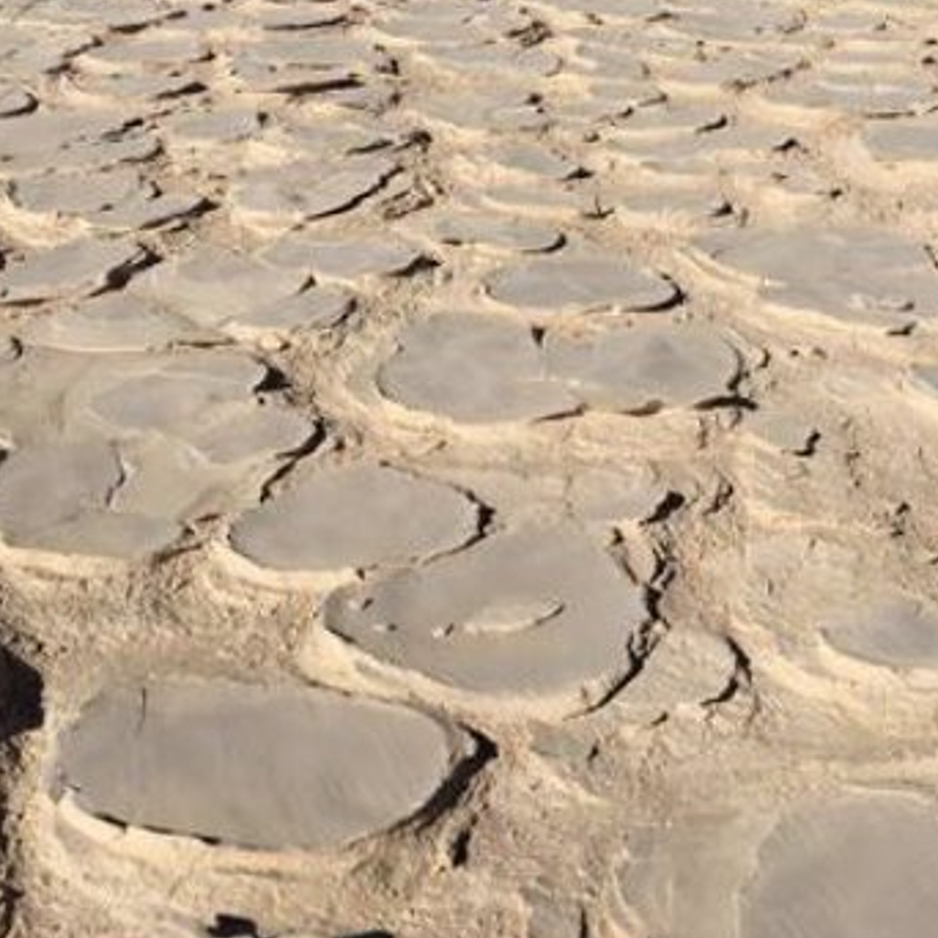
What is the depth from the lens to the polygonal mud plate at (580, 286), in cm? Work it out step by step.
Opposite edges: (482, 281), (673, 282)
Actual size across the line of sight ≈ 21.5 cm
Size in pixels = √((673 − 482)² + (282 − 281)²) = 191 px
Focal length ≈ 1570 px
Distance from the camera = focal length × actual size ÷ size in pixels = 1570 × 21.5 ÷ 191 = 176.7 cm
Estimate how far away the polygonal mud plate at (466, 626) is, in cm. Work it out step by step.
Opposite edges: (326, 633), (606, 538)
Actual size across the line of sight ≈ 21.5 cm
Size in pixels = √((606 − 326)² + (633 − 538)²) = 296 px
Distance from the camera = focal length × actual size ÷ size in pixels = 1570 × 21.5 ÷ 296 = 114.0 cm
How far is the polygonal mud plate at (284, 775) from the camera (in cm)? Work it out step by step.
Opposite edges: (57, 742), (450, 781)
Actual size across the line of sight ≈ 25.1 cm
Size in pixels = √((450 − 57)² + (781 − 742)²) = 395 px
Distance from the camera = focal length × actual size ÷ size in pixels = 1570 × 25.1 ÷ 395 = 99.8 cm
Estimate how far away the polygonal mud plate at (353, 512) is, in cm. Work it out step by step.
Opposite edges: (226, 539), (479, 503)
Actual size across the line of sight ≈ 20.8 cm
Size in pixels = √((479 − 226)² + (539 − 503)²) = 256 px
Distance from the camera = focal length × actual size ÷ size in pixels = 1570 × 20.8 ÷ 256 = 127.6 cm
